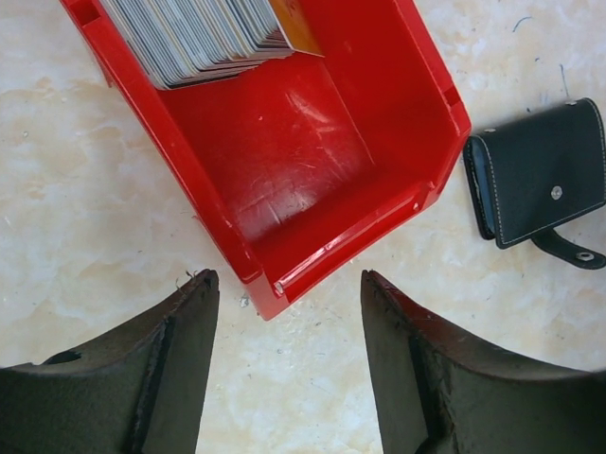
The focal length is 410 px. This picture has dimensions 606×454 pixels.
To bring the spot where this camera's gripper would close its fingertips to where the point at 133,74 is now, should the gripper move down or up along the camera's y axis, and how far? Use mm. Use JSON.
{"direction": "up", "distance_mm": 73}

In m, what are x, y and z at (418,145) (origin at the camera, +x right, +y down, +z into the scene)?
(0.057, -0.041, 0.206)

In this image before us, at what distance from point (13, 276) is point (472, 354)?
0.210 m

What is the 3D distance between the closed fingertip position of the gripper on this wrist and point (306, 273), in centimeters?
5.2

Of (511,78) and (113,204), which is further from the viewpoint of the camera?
(511,78)

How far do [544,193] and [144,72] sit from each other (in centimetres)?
25.9

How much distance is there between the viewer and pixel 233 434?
24.1 centimetres

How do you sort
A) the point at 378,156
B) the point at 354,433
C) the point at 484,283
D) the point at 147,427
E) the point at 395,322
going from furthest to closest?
the point at 484,283, the point at 354,433, the point at 378,156, the point at 395,322, the point at 147,427

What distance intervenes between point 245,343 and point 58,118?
0.155m

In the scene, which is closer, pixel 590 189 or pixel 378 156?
pixel 378 156

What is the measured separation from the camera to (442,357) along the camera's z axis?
0.244 feet

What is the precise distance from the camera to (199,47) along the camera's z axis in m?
0.144

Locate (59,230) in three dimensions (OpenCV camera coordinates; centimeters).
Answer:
(-12.2, 0.2, 19.9)

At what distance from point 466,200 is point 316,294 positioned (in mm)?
122

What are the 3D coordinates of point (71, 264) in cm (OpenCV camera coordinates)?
(-11.8, 1.9, 20.3)

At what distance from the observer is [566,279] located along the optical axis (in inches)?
12.63

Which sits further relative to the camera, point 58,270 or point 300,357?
point 300,357

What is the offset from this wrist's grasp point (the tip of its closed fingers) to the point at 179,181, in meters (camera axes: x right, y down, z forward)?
(-0.042, -0.037, 0.007)

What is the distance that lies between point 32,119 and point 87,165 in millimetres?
32

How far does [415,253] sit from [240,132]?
0.447ft

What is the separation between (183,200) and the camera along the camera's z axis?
21.8 cm

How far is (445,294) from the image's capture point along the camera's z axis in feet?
0.929

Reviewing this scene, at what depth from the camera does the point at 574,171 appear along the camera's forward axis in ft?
0.938

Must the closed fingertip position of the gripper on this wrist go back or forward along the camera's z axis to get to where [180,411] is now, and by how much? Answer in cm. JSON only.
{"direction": "back", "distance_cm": 5.4}

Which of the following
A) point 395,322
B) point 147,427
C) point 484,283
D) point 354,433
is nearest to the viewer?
point 147,427

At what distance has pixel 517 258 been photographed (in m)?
0.302

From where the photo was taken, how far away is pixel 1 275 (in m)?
0.193
